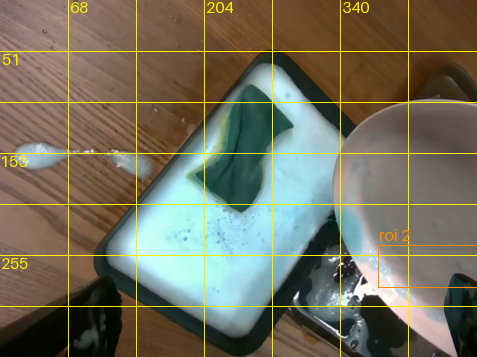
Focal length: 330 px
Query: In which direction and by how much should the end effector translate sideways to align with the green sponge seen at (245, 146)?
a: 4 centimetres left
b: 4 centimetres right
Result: a
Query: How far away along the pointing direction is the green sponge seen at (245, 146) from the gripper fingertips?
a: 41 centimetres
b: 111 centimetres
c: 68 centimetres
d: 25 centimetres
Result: d
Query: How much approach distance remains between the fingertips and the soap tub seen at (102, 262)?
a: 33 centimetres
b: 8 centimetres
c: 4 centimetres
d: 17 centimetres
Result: d
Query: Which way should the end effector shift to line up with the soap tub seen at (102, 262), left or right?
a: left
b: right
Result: a
